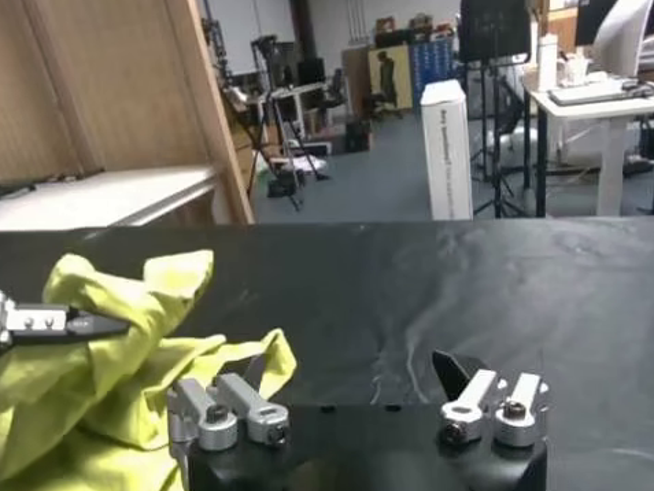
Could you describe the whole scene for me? In the foreground, robot gripper parts are over a black surface, and a bunched-up yellow-green cloth lies on the left with another gripper tip touching it. Behind the table is a room with a grey floor, desks, tripods and assorted equipment. A wooden panel structure stands on the left side.
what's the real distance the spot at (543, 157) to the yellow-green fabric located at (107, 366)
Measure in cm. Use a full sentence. The Euclidean distance from the spot at (543, 157) to the yellow-green fabric located at (107, 366) measures 215.8 cm.
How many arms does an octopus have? Eight
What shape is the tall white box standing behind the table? A tall, narrow rectangular box
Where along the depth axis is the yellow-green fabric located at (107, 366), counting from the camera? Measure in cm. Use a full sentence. The estimated depth of the yellow-green fabric located at (107, 366) from the camera is 28.9 cm.
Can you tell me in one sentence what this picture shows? A robot gripper reaches over a black-covered table beside a crumpled yellow-green cloth, with a cluttered workspace in the background.
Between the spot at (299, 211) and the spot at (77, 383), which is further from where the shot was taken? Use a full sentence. In terms of distance to the camera, between the spot at (77, 383) and the spot at (299, 211) the larger belongs to the spot at (299, 211).
